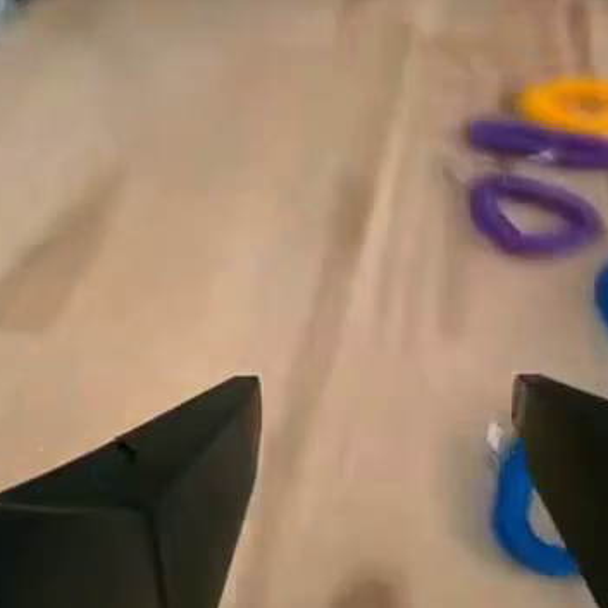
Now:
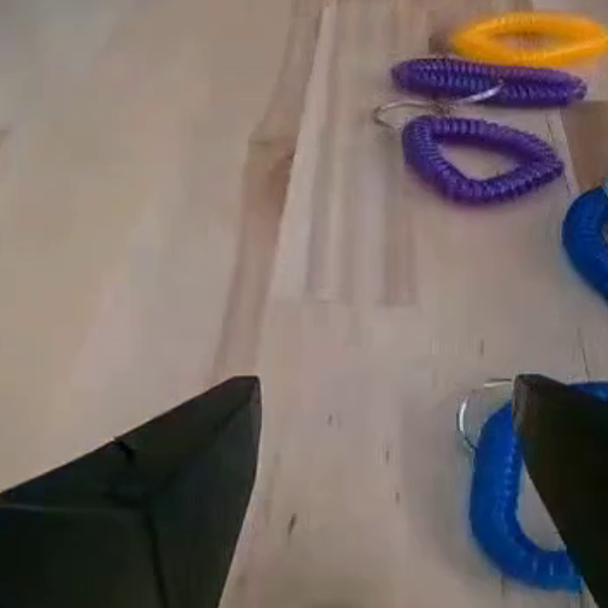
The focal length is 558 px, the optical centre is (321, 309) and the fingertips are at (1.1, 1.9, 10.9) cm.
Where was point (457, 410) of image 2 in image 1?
[486, 430]
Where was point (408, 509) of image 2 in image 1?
[438, 510]
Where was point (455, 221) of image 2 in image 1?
[506, 270]
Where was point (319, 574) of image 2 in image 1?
[368, 558]
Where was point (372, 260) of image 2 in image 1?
[432, 300]
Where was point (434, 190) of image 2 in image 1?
[490, 241]
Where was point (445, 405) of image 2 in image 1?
[478, 426]
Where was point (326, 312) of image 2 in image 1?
[389, 341]
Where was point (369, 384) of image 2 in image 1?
[419, 407]
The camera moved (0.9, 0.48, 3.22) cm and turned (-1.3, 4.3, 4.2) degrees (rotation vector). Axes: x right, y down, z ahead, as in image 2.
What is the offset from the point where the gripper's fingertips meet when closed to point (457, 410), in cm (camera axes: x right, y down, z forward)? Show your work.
In image 1: (486, 430)
Lens distortion: small
Without the rotation = (486, 430) rotated by (1.3, -4.3, -4.2) degrees = (448, 404)
Parallax in x = 448 - 457 = -9 px, too small to triangulate
Estimated depth: about 14.8 cm
Right of the camera = (x - centre x) * depth / focal length = (457 - 321) * 14.8 / 558 = 3.6 cm
Down from the camera = (y - centre y) * depth / focal length = (410 - 309) * 14.8 / 558 = 2.7 cm
Offset = (right, down, depth) - fingertips = (3.6, 2.7, 14.8) - (1.1, 1.9, 10.9) = (2.5, 0.8, 3.9) cm
Between the fingers? no
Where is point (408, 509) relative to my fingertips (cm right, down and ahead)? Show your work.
In image 1: (438, 510)
Lens distortion: small
Without the rotation = (438, 510) rotated by (1.3, -4.3, -4.2) degrees = (408, 486)
Parallax in y = 486 - 509 = -23 px
Pixels from centre = 486 - 309 = 177 px
Depth = (focal length * move down - pixels from centre * move ahead) / parallax = (558 * 0.48 - 177 * 3.22) / (-23) = (267.84 - 569.94) / (-23) = -302.1 / (-23) = 13.1 cm
Right of the camera = (x - centre x) * depth / focal length = (408 - 321) * 13.1 / 558 = 2.0 cm
Down from the camera = (y - centre y) * depth / focal length = (509 - 309) * 13.1 / 558 = 4.7 cm
Offset = (right, down, depth) - fingertips = (2.0, 4.7, 13.1) - (1.1, 1.9, 10.9) = (0.9, 2.8, 2.2) cm
Between the fingers? no
